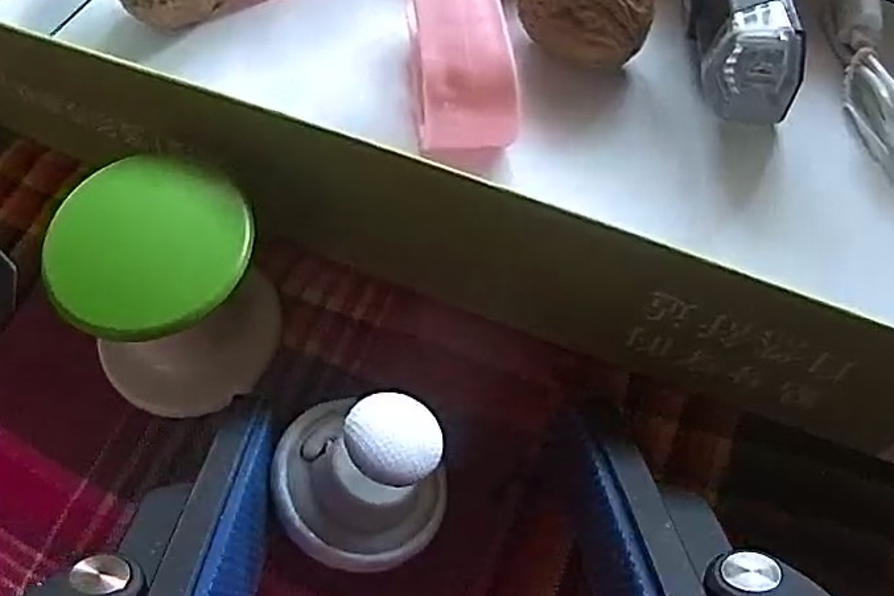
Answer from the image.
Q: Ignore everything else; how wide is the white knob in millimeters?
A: 12 millimetres or so.
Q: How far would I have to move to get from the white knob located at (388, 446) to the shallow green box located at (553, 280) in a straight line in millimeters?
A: Roughly 38 millimetres.
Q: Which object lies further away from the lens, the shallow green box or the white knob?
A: The shallow green box is deeper.
